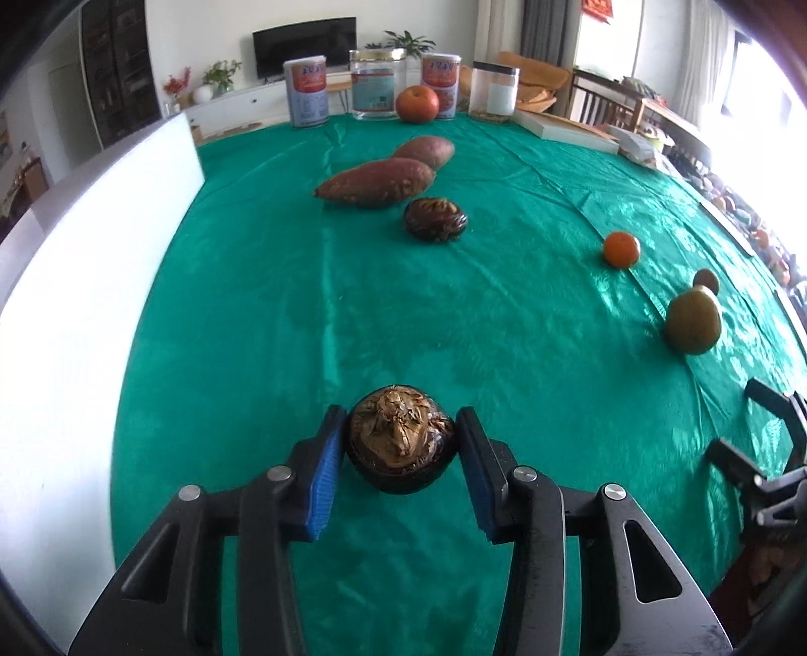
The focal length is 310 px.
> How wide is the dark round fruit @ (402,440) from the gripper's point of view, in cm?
Roughly 3.5 cm
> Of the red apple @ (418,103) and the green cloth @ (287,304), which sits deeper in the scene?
The red apple
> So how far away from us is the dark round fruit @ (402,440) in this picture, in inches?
Roughly 3.5 in
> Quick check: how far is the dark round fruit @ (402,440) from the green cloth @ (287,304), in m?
Roughly 0.116 m
